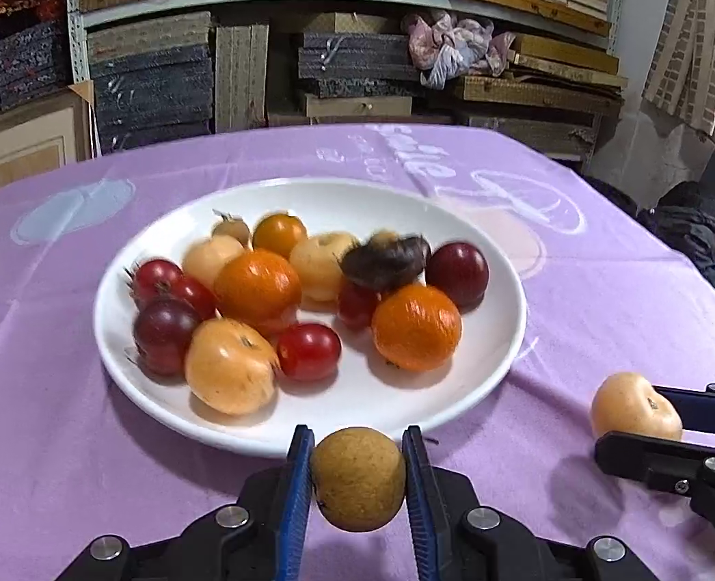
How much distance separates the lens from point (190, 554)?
0.062 meters

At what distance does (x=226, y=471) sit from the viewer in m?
0.176

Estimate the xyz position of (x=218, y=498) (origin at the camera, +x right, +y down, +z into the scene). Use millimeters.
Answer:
(-63, 92, 164)

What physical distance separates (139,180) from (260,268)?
1.157 ft

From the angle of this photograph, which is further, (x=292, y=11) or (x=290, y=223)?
(x=292, y=11)

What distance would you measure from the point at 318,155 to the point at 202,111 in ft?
2.982

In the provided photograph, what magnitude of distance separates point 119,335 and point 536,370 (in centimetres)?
24.5

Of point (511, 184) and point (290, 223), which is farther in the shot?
point (511, 184)

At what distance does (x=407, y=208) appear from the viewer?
334 mm

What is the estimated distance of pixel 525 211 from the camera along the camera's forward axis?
431 mm

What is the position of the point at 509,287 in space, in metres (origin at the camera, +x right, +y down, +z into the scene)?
(0.094, -0.003, 0.249)

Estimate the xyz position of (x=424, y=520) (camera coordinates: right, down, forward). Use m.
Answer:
(0.014, 0.048, 0.078)

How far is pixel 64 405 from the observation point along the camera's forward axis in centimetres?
19.4

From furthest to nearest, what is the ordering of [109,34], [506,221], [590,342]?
[109,34] → [506,221] → [590,342]

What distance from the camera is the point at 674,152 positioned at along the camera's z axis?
1.194 metres

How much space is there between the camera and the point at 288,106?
4.427 ft

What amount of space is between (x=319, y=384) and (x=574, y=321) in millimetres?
195

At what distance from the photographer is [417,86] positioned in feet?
4.230

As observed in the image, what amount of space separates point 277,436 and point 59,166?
1.301m

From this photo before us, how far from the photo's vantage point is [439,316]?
0.202 metres

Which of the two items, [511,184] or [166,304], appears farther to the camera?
[511,184]

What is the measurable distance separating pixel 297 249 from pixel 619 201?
1.568m

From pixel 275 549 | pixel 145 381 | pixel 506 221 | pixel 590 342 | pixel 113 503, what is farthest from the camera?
pixel 506 221
